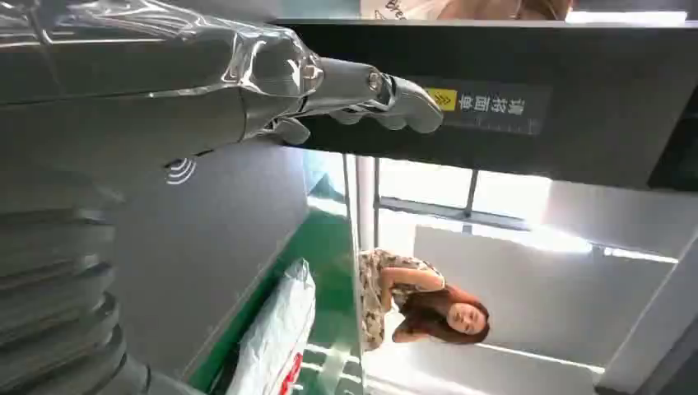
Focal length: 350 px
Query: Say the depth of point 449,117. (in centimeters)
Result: About 36.0 cm
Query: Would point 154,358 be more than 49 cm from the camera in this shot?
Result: No
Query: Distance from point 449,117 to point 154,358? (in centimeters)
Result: About 35.7 cm
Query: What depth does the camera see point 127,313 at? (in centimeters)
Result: About 27.3 cm
